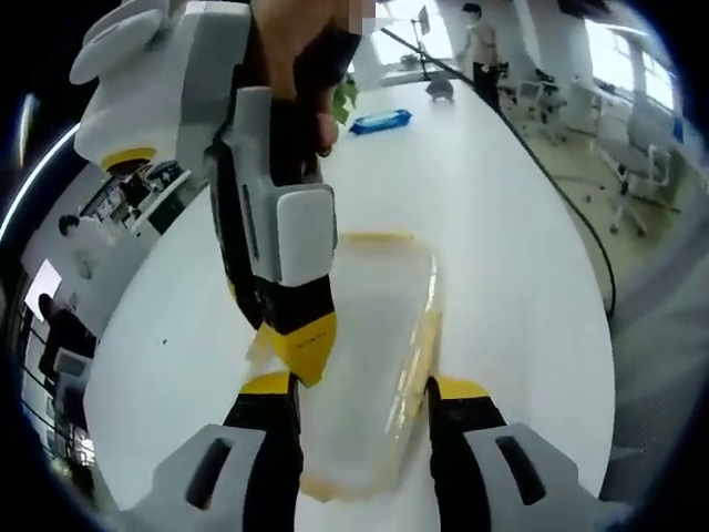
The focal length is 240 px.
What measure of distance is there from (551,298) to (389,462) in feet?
0.659

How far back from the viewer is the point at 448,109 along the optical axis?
23.94 inches

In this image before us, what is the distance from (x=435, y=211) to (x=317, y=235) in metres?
0.258

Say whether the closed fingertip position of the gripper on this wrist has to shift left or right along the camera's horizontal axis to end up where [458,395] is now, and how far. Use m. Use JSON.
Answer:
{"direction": "right", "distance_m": 0.044}

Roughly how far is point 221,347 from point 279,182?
0.894 ft

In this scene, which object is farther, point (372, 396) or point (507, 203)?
point (507, 203)

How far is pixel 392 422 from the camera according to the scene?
151mm

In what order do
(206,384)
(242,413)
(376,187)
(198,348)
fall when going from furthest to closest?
(376,187) > (198,348) > (206,384) > (242,413)

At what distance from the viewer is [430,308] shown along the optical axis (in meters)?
0.203

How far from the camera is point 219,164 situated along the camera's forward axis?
10.1cm

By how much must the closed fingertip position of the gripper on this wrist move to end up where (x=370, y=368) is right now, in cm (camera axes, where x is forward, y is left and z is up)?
(6.3, -1.0, -3.6)

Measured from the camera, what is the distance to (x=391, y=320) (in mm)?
212

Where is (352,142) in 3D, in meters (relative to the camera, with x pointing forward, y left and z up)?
(0.566, 0.023, 0.330)

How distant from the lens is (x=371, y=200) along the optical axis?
34.9 centimetres

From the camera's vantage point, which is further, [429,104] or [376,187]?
[429,104]

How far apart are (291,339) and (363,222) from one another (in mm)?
253

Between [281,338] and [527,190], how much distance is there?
14.09 inches

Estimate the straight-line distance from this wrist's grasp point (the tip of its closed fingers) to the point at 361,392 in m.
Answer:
0.074

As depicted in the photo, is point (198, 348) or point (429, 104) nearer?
point (198, 348)

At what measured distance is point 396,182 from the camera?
0.365m

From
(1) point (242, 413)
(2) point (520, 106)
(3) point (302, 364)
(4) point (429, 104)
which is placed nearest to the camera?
(1) point (242, 413)

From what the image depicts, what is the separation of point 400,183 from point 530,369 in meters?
0.318

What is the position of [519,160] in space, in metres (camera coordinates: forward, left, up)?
(0.322, -0.284, 0.191)

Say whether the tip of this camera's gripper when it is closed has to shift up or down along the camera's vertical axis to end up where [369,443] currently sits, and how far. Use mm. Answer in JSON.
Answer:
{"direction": "down", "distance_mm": 87}

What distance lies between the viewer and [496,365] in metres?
0.154

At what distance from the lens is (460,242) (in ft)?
0.808

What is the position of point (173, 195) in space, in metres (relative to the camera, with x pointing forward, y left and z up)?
(2.419, 2.662, 0.999)
